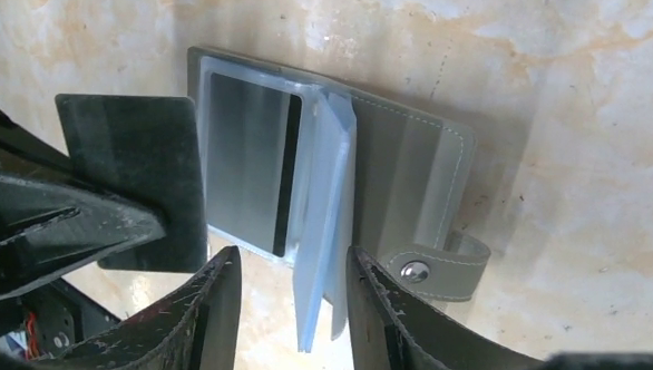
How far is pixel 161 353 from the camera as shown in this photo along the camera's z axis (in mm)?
69

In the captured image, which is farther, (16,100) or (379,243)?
(16,100)

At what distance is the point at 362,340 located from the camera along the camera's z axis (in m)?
0.105

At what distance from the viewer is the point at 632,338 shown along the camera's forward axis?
0.181 m

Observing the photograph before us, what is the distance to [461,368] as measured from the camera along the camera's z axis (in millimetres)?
63

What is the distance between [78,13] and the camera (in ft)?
0.975

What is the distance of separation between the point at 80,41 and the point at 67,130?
0.154 metres

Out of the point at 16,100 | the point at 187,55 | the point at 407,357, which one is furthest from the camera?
the point at 16,100

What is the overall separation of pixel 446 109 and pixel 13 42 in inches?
12.93

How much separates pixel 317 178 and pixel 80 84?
21.1 centimetres

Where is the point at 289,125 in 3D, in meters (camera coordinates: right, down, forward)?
(-0.017, -0.027, 0.220)

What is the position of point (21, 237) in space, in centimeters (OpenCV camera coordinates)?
(-12.7, 2.2, 19.4)

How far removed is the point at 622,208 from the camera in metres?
0.171

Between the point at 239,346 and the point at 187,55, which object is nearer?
the point at 187,55

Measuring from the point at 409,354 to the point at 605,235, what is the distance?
137mm

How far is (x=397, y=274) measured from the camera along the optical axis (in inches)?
6.66

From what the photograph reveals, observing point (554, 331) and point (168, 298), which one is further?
point (554, 331)

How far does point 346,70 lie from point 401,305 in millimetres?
138

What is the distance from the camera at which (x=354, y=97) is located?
7.79 inches

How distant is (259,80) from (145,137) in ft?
0.203

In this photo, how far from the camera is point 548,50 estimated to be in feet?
0.555

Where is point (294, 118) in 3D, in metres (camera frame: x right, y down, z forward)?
(-0.015, -0.030, 0.218)

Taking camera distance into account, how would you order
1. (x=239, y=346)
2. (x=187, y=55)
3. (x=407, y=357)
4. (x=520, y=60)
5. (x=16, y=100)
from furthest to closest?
1. (x=16, y=100)
2. (x=239, y=346)
3. (x=187, y=55)
4. (x=520, y=60)
5. (x=407, y=357)
